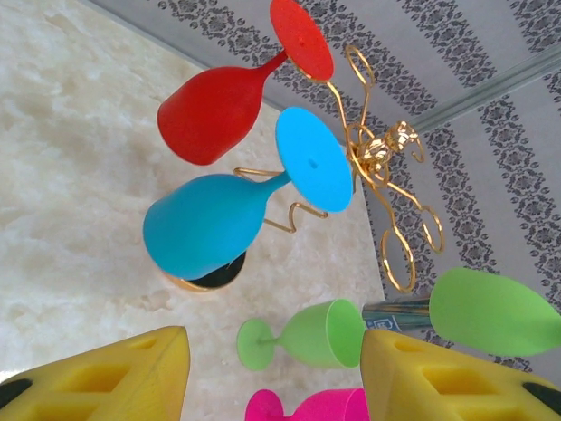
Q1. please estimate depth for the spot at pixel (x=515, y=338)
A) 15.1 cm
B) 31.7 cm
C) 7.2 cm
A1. B)

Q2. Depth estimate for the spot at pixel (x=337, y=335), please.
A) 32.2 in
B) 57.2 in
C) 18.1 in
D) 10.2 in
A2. C)

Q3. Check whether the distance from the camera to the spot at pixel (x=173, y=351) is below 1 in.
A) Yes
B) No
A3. B)

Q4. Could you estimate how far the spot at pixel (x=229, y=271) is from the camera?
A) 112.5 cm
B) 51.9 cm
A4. B)

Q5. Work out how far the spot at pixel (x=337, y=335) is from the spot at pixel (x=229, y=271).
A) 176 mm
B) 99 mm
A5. A)

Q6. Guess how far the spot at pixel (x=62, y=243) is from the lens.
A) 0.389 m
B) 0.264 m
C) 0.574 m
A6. A)

